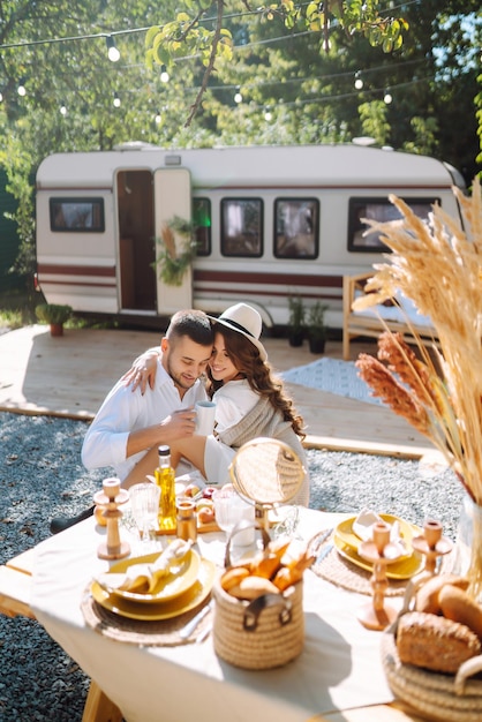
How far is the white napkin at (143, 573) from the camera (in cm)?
190.0
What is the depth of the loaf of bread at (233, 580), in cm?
170.9
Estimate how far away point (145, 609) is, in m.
1.890
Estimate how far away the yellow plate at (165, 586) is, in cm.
196.7
